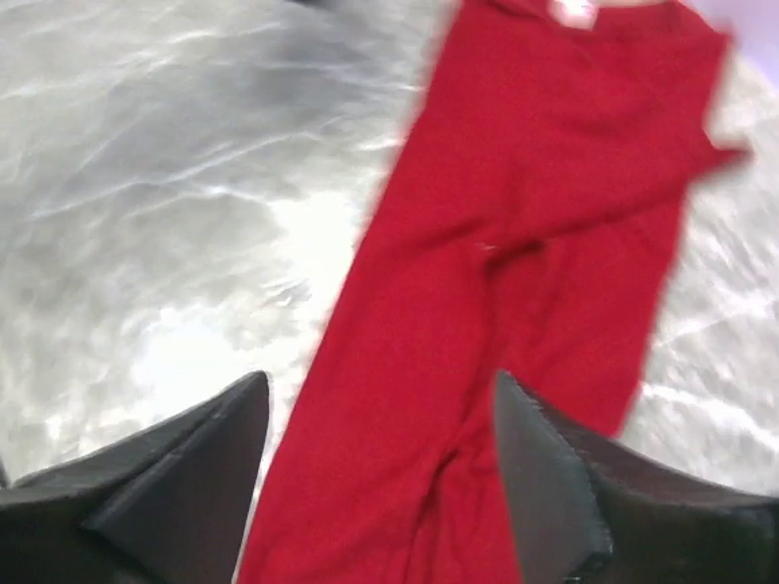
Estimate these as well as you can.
the red cloth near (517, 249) distance along gripper axis: 9.1 inches
side offset from the gripper to the red cloth: right 3.8 inches
